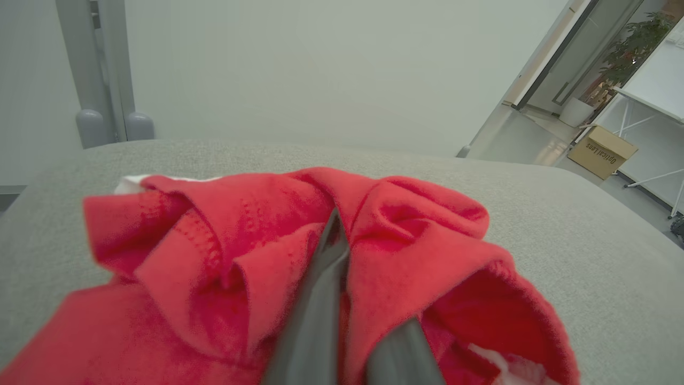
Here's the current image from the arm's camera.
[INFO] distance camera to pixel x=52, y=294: 5 inches
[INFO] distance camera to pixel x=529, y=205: 15 inches
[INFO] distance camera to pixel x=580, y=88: 141 inches
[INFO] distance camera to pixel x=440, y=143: 34 inches
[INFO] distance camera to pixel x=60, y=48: 14 inches
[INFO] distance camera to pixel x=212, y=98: 19 inches
